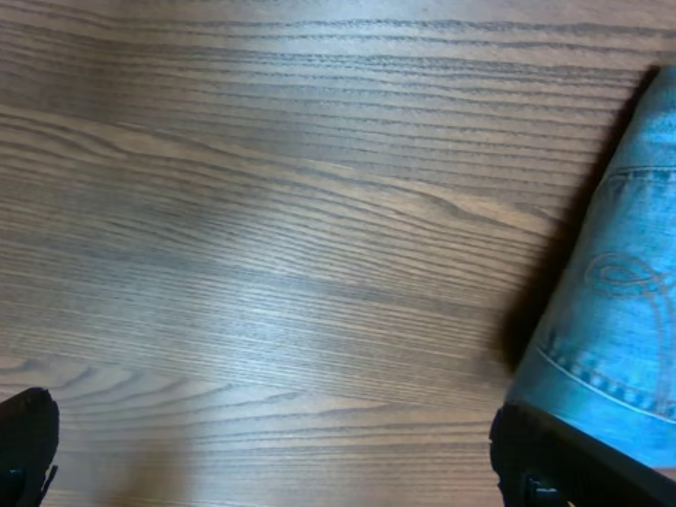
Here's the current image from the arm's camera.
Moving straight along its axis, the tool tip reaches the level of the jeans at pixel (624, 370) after 13 centimetres.
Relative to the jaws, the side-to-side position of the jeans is 20 centimetres to the right.
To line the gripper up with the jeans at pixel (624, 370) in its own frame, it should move 20 centimetres to the right and 10 centimetres down.
